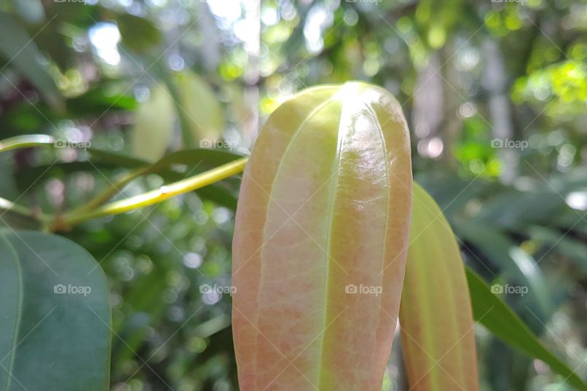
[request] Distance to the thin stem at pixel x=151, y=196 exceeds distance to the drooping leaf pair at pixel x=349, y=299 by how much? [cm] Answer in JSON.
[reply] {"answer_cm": 5.1}
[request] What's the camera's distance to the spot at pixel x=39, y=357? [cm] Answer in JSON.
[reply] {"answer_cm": 19.3}
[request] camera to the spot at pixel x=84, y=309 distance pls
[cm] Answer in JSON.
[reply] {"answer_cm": 20.3}
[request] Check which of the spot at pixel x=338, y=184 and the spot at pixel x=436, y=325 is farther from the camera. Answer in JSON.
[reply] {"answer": "spot at pixel x=436, y=325"}
